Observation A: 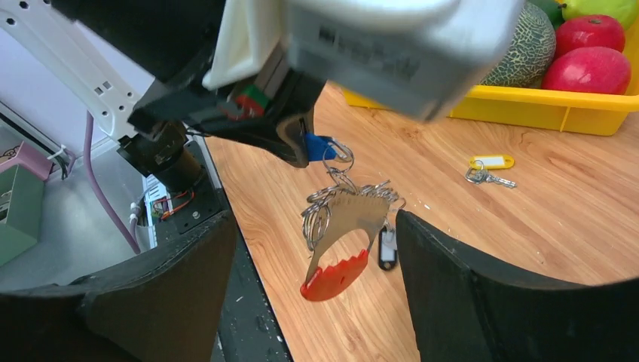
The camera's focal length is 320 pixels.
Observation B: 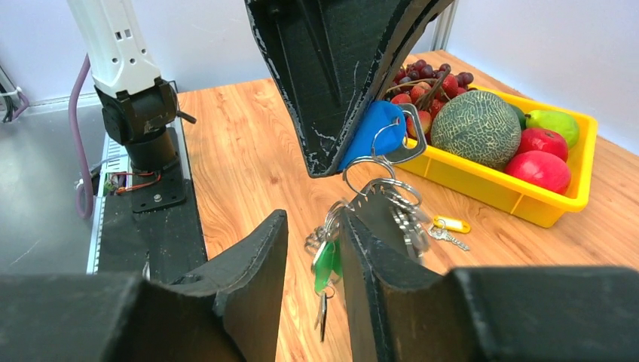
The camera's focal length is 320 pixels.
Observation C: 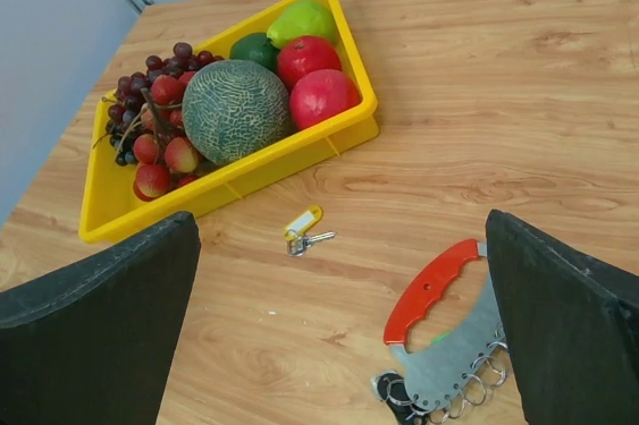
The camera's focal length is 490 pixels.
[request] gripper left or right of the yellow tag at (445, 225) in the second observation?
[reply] Left.
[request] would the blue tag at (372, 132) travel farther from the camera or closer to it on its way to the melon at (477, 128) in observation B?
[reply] Farther.
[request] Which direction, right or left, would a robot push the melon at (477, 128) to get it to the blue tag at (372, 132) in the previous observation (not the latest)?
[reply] Left.
